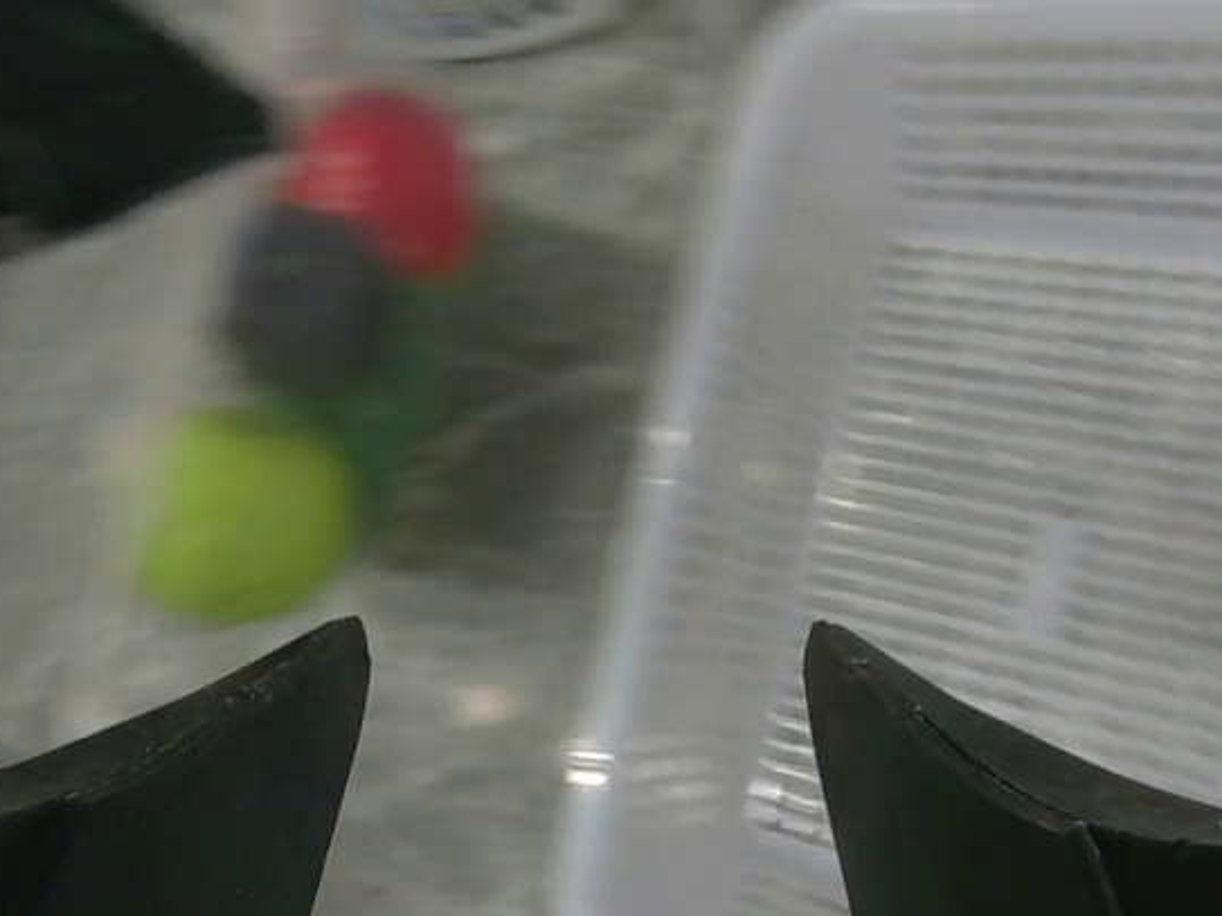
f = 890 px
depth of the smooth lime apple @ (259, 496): 11.5in.
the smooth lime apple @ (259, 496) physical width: 2.6in.
